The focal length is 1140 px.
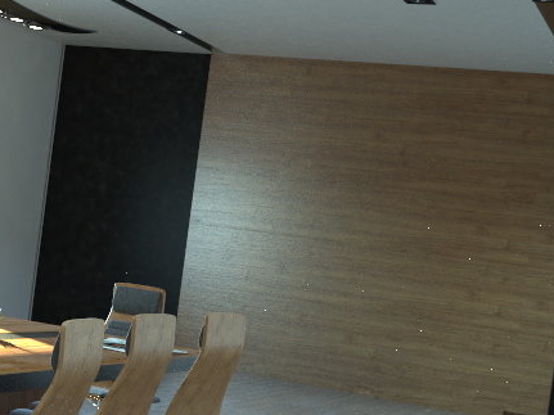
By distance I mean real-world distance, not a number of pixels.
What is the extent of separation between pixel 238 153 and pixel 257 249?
3.83 feet

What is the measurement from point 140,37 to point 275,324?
3.67 meters

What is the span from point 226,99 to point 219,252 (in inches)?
71.3

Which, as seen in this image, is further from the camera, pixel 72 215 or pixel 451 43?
pixel 72 215

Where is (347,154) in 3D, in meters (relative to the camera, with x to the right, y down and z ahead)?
(0.80, -0.59, 13.01)

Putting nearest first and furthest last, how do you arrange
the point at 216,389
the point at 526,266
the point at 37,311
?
the point at 216,389
the point at 526,266
the point at 37,311

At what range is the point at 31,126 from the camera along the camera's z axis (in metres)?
14.1

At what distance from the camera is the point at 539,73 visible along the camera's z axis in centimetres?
1233

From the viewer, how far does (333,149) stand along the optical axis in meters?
13.1

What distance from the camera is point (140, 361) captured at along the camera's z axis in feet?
16.4

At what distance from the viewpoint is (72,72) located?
14.5m

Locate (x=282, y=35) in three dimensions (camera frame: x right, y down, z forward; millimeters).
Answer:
(49, -1788, 12063)

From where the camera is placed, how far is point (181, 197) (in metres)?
13.8

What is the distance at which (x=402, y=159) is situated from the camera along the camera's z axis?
12772 mm

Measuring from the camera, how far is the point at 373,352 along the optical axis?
12.7 metres

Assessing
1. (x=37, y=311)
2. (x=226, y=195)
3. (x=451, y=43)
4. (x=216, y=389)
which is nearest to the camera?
(x=216, y=389)

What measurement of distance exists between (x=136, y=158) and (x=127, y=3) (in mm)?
3000

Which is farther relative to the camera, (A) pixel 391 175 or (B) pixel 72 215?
(B) pixel 72 215

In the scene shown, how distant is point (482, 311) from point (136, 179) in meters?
4.55

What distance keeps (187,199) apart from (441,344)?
11.7ft

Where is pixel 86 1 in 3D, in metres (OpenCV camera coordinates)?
(-1.92, -2.07, 11.62)

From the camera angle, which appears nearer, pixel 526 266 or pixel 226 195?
pixel 526 266

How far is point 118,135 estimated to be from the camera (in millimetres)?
14181
